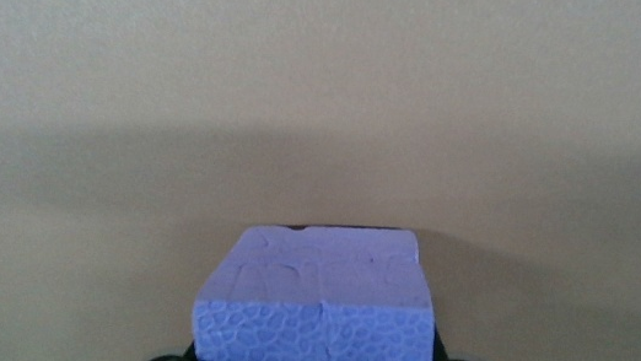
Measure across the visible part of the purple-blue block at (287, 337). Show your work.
Actual span ≈ 5.6 cm
Endpoints: (194, 337), (432, 337)
Span in the image = 432 - 194 = 238 px
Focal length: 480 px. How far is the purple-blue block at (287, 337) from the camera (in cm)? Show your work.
Depth = focal length · actual span / span in the image = 480 · 5.6 / 238 = 11.3 cm
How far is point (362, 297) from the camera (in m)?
0.112
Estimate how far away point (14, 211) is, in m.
0.180
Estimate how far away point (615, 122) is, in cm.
15.7
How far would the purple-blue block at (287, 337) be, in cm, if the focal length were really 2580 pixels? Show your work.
Depth = focal length · actual span / span in the image = 2580 · 5.6 / 238 = 60.7 cm
